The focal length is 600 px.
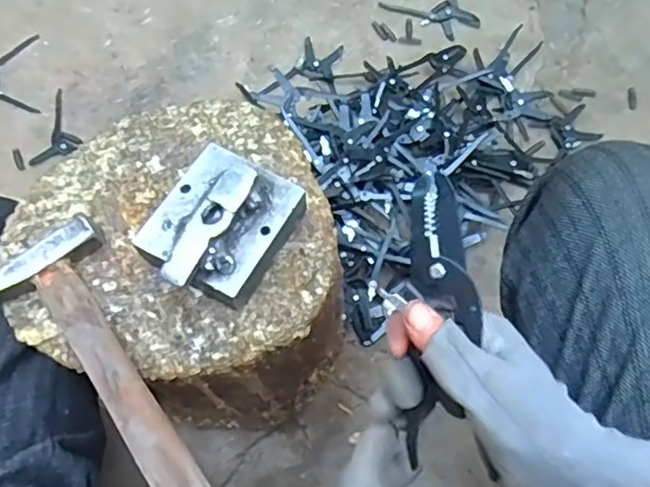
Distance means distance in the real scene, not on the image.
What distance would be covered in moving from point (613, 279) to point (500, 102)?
537mm

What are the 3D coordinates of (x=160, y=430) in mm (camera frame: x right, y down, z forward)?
(-101, 116, 376)

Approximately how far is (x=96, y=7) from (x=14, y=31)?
0.127 meters

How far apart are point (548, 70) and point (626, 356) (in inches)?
24.89

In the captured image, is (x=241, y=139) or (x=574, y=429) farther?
(x=241, y=139)

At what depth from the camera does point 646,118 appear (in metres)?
0.833

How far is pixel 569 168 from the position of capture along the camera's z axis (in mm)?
379

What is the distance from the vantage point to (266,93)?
0.785m

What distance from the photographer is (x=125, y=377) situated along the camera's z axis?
1.279 ft

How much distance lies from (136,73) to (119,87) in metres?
0.034

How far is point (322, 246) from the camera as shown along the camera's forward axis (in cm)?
44.7

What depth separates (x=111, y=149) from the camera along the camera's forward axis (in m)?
0.482

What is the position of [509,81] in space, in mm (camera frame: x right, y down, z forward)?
(261, -229, 838)

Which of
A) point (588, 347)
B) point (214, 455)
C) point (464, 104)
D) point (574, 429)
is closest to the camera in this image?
point (574, 429)

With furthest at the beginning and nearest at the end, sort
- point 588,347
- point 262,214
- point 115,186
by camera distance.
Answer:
point 115,186 > point 262,214 > point 588,347

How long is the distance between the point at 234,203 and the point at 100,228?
0.390 ft

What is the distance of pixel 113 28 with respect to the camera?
3.118 ft

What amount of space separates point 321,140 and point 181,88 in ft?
0.892

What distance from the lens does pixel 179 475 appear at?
0.364 meters

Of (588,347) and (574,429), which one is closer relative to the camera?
(574,429)

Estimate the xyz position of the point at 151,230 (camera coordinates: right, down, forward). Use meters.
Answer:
(-0.117, -0.009, 0.412)

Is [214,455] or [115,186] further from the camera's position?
[214,455]

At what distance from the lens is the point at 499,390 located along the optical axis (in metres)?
0.269
